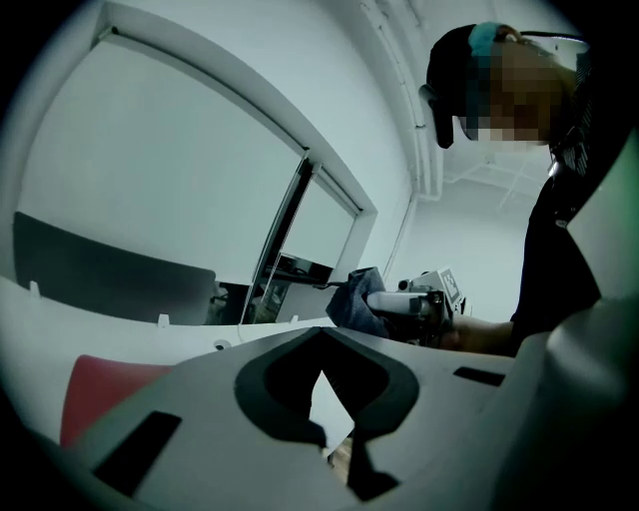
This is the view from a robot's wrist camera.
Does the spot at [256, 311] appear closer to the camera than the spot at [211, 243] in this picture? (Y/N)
N

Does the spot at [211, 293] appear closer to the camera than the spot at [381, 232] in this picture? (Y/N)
Y

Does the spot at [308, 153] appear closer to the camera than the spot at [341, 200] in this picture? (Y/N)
Y

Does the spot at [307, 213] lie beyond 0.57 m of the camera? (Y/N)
Y

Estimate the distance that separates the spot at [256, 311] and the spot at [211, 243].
0.549 m

